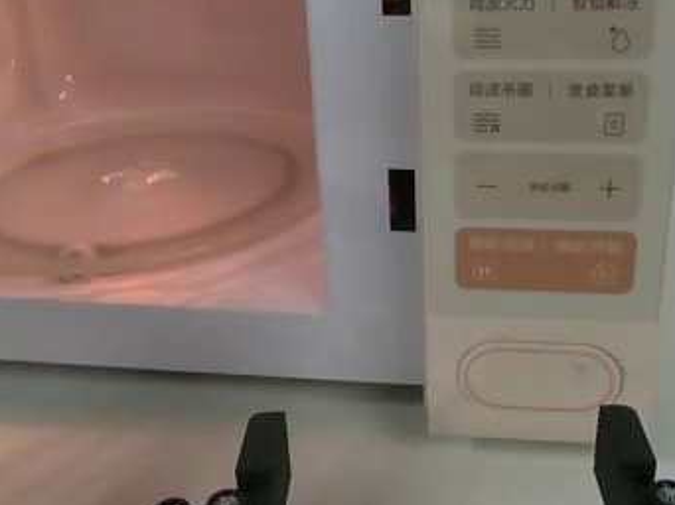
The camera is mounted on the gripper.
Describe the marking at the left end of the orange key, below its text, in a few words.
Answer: two vertical bars, like a pause symbol
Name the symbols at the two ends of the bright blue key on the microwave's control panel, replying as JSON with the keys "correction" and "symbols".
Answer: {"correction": "There is no bright blue key on the panel; the key with minus and plus symbols at its ends is greyish beige.", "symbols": ["minus", "plus"]}
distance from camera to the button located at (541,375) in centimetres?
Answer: 27 cm.
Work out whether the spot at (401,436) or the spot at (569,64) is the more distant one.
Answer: the spot at (401,436)
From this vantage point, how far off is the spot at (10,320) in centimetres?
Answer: 34 cm, roughly.
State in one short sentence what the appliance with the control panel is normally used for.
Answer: It is a microwave oven, used for heating or cooking food.
